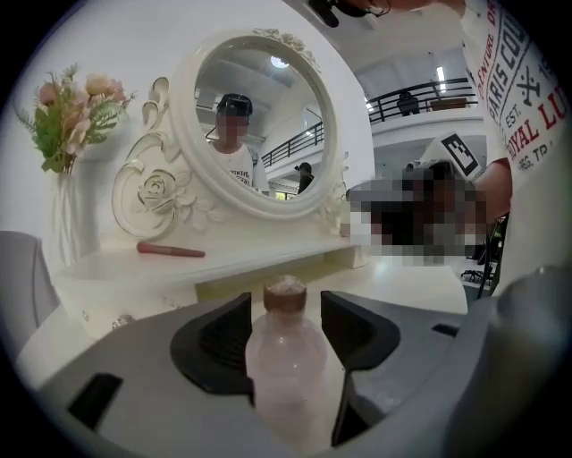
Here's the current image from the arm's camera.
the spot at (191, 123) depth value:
17.6 cm
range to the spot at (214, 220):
24.0 cm
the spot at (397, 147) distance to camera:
204.1 cm
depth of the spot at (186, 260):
14.6 cm
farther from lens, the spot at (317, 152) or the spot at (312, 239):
the spot at (317, 152)
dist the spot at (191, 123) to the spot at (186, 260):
23.6 cm
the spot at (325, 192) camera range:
41.8 cm
